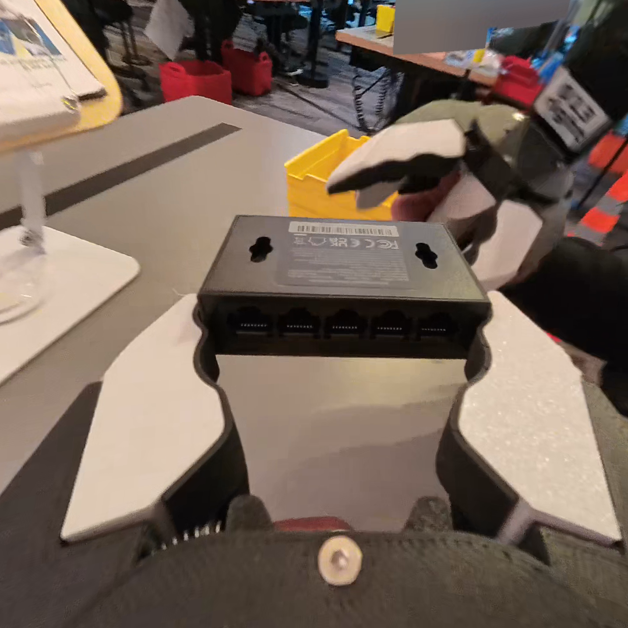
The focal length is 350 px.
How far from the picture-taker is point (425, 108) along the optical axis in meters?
0.20

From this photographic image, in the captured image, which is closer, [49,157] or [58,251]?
[58,251]

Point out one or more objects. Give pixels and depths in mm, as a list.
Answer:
- switch (343, 287): 102 mm
- worktop (158, 205): 544 mm

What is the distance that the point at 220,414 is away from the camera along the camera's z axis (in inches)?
3.04

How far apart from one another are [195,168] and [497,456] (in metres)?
0.68

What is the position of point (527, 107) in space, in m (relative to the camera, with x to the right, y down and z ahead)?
(1.128, -1.083, 1.765)

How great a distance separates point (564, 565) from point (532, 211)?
19.2 cm

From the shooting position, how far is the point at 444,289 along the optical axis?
0.10 m

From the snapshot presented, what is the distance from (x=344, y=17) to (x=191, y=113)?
499.7cm

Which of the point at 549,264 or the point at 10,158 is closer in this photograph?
the point at 549,264

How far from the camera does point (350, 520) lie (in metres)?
0.27

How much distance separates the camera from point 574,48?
0.559 ft

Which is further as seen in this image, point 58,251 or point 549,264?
point 58,251

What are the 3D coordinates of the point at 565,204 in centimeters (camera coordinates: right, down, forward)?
(15.2, -6.5, 19.9)

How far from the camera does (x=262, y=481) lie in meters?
0.28

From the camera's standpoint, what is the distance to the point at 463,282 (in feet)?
0.34

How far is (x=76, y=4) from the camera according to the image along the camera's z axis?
218.6cm

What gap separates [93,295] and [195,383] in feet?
1.23
